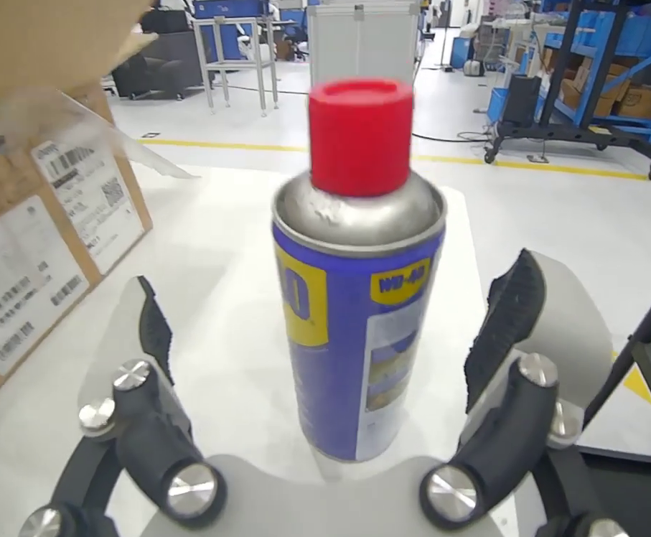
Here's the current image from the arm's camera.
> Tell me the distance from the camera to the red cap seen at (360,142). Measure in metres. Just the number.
0.09
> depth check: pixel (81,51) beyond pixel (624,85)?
No.
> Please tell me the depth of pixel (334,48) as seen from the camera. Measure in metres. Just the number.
3.48
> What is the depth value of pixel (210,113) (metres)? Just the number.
3.56
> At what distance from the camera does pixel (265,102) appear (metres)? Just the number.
3.59
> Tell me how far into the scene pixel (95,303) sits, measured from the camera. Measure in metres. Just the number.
0.31
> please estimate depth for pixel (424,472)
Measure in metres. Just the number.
0.06
